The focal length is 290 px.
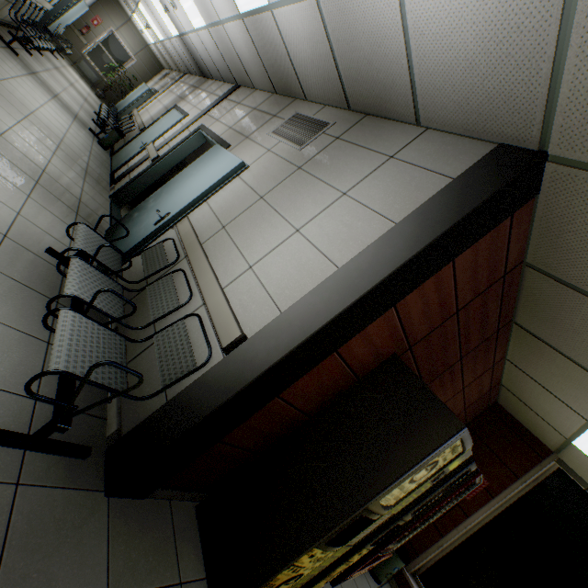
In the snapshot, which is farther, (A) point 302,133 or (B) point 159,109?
(B) point 159,109

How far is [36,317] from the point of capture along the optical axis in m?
2.18

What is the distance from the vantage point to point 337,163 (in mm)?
2705

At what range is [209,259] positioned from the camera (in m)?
2.76

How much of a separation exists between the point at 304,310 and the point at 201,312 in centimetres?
95

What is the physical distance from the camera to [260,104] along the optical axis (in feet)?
15.4

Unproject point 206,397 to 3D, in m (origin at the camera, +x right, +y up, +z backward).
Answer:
(-0.54, -0.64, -1.82)

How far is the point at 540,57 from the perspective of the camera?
4.75 ft

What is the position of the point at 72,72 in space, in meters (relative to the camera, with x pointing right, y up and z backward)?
(-8.85, 8.85, -11.73)

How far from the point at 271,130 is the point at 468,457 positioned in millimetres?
4142

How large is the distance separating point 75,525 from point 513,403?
18.5ft

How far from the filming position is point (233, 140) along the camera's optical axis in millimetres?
4297

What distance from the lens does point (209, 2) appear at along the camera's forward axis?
4441 mm

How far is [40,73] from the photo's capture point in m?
7.25

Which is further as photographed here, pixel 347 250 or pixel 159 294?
pixel 159 294

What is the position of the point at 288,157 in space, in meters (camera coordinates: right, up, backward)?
(-0.07, 1.49, -3.22)

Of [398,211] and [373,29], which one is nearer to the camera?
[398,211]

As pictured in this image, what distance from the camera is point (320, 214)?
2.39 m

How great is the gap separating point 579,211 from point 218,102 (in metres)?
6.17

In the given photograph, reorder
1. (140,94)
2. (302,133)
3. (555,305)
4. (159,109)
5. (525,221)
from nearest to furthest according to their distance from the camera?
(525,221) < (555,305) < (302,133) < (159,109) < (140,94)

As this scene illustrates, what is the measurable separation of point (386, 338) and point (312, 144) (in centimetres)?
219

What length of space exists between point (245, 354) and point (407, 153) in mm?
1979

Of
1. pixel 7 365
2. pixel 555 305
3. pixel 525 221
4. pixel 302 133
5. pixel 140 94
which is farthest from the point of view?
pixel 140 94
